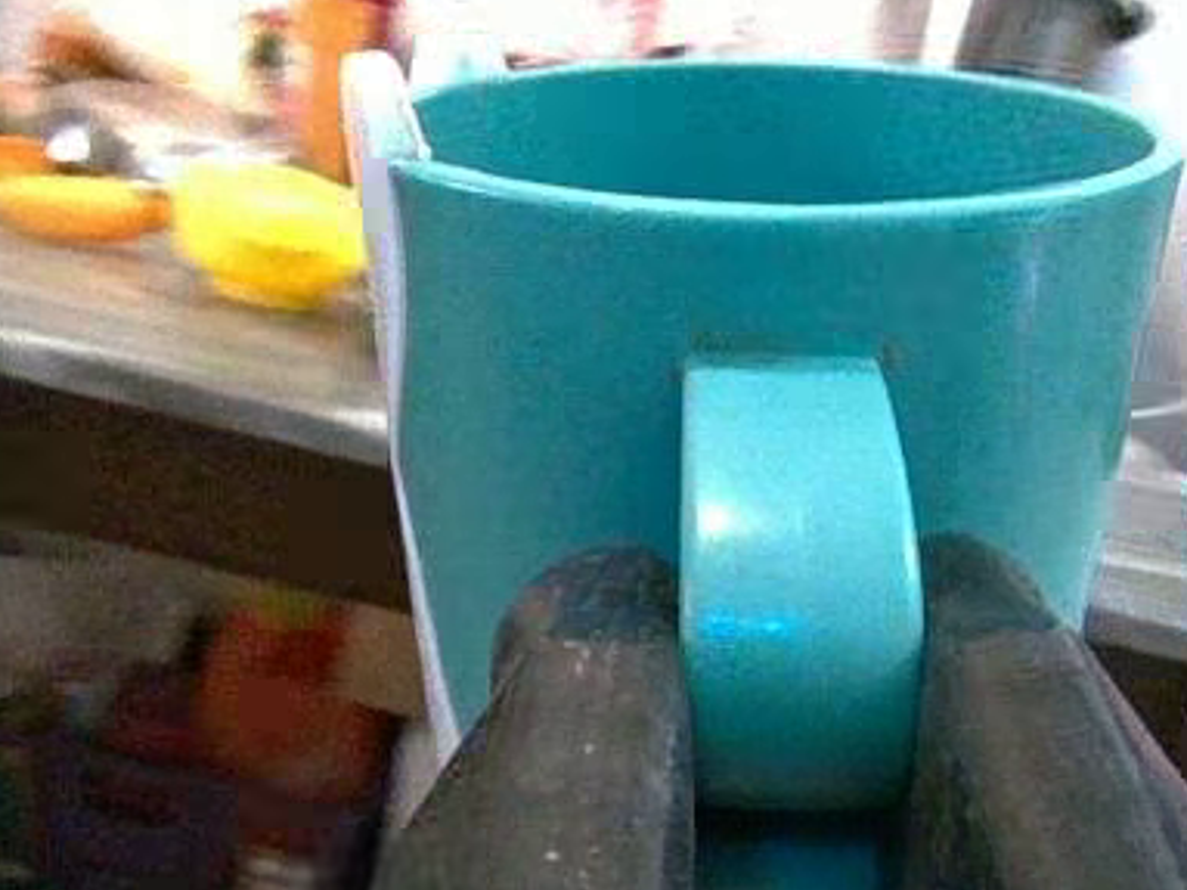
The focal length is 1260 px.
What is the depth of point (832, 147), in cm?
15.7
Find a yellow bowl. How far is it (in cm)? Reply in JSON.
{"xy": [274, 231], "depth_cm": 59.5}
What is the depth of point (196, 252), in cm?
61.8
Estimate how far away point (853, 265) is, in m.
0.088
